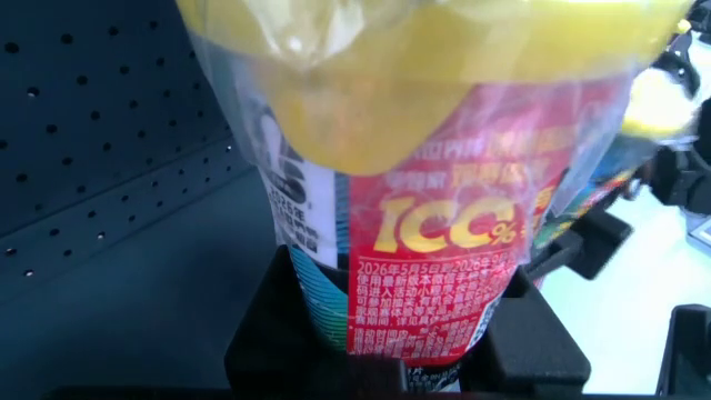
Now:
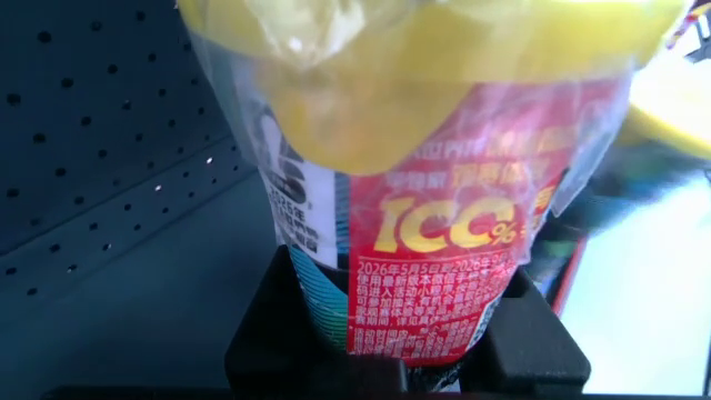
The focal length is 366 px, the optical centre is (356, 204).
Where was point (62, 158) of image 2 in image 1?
[69, 148]
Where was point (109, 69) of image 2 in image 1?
[121, 70]
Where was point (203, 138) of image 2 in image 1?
[201, 139]
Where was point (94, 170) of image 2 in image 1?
[98, 162]
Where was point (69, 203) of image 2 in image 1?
[71, 191]
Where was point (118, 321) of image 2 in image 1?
[108, 306]
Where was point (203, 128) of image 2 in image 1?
[201, 129]
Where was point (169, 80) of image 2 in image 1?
[173, 83]
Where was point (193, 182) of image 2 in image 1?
[188, 180]
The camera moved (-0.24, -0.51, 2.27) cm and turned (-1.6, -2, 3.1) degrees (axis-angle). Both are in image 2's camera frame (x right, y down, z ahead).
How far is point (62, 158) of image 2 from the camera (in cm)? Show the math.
Match in image 1: (69, 148)
Lens distortion: small
With the camera's turn undone = (69, 148) rotated by (1.6, 2, -3.1) degrees = (85, 154)
Shift in x = 85 - 62 = 23 px
Pixels from centre = 85 - 356 = -271 px
Depth = (focal length × move right - pixels from centre × move ahead) / shift = (366 × (-0.24) - (-271) × 2.27) / 23 = (-87.84 - (-615.17)) / 23 = 527.33 / 23 = 22.9 cm
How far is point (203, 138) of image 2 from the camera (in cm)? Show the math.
Match in image 1: (201, 139)
Lens distortion: small
With the camera's turn undone = (201, 139) rotated by (1.6, 2, -3.1) degrees = (212, 137)
Shift in x = 212 - 203 = 9 px, too small to triangulate
Estimated depth ≈ 29.9 cm
